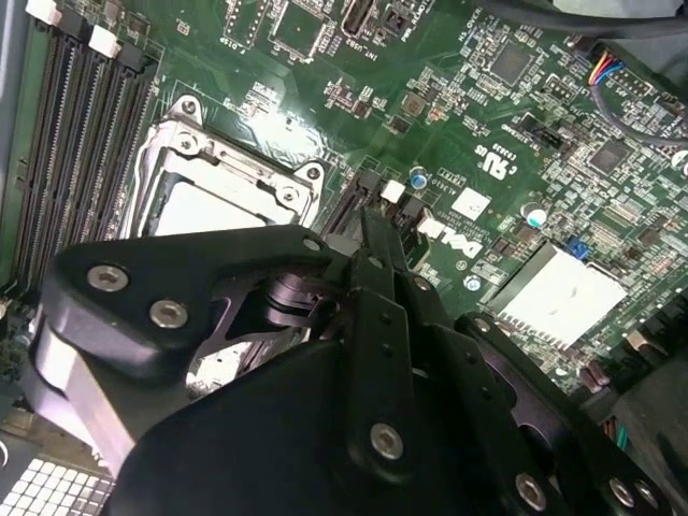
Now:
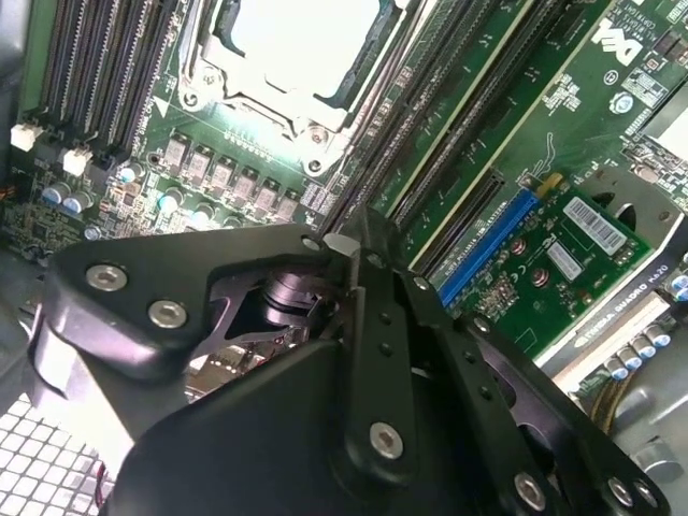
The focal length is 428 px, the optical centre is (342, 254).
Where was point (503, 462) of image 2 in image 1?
on the gripper
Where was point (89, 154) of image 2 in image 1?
hidden
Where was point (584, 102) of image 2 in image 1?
[443, 281]
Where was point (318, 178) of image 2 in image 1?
hidden
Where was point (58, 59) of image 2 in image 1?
[23, 249]
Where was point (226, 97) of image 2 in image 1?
hidden
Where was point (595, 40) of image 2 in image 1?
[443, 241]
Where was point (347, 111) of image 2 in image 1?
hidden
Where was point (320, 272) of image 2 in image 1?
on the gripper
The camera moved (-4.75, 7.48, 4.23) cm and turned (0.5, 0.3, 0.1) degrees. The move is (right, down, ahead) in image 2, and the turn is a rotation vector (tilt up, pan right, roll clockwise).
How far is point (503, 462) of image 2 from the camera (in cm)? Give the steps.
Same point in image 1: it moves with the camera, so can't triangulate
Estimated depth ≈ 7.0 cm
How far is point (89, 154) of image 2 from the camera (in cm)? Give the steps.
Same point in image 1: hidden, so can't triangulate
Estimated depth ≈ 17.0 cm
